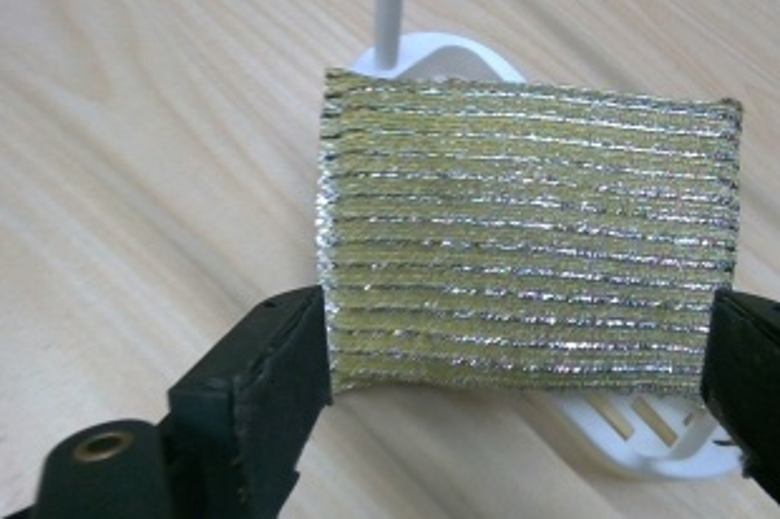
Give me the width of the yellow-and-silver ribbed sponge, please. [m] A rough figure will do.
Close to 0.12 meters.
